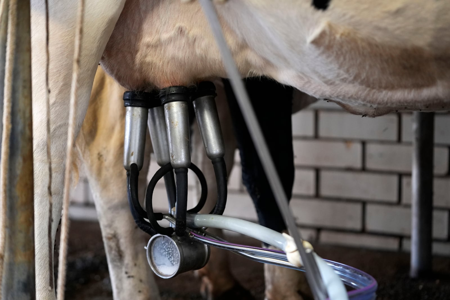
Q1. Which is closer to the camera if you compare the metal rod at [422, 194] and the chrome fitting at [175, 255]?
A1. chrome fitting

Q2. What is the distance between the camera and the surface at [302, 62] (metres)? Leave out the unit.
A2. 1.17

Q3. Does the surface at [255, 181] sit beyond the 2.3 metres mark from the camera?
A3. No.

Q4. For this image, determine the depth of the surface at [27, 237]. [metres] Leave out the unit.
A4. 1.07

